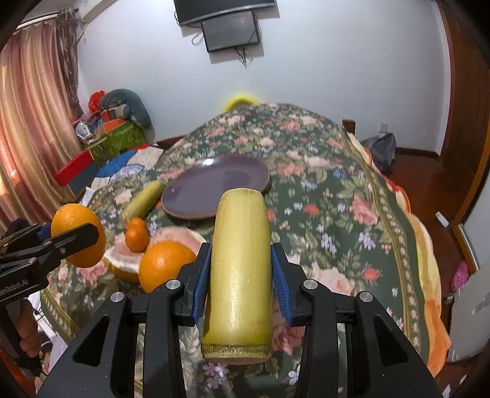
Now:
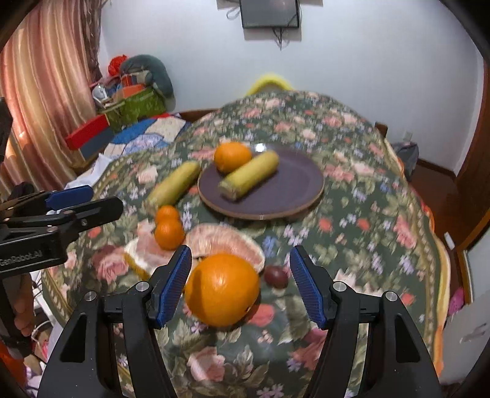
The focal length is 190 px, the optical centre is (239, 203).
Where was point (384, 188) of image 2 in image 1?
[338, 174]
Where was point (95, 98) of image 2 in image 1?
[78, 135]
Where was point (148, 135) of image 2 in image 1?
[130, 166]
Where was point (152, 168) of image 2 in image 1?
[127, 191]
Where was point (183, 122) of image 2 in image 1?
[161, 151]
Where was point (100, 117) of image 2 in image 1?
[84, 152]
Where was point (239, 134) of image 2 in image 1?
[202, 153]
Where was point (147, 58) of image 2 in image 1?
[123, 92]
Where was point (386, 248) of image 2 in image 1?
[342, 229]
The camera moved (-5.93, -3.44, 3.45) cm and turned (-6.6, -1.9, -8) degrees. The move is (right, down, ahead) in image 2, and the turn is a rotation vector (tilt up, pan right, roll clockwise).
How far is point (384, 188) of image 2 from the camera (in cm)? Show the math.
In image 1: (338, 174)
Lens distortion: too large to triangulate
Estimated depth ≈ 26.5 cm
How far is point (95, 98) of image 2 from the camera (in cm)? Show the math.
In image 1: (78, 135)
Lens distortion: too large to triangulate
Estimated depth ≈ 116.7 cm
